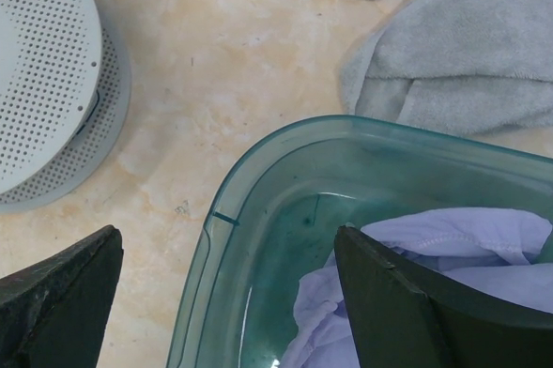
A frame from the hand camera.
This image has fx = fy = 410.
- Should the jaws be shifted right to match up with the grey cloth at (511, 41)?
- yes
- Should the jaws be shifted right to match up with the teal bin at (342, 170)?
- yes
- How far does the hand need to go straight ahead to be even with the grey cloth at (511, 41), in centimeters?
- 16.7 cm
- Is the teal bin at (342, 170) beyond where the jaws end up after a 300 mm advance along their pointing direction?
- no
